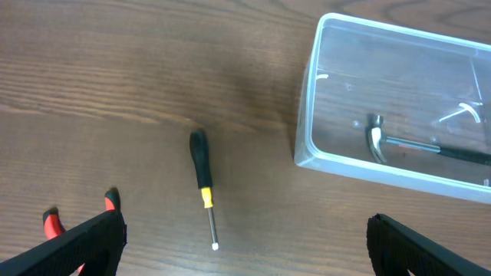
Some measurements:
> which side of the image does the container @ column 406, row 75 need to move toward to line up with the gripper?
Left
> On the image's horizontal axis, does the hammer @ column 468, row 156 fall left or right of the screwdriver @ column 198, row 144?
Right
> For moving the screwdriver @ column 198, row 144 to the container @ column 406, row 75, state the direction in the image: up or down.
Up
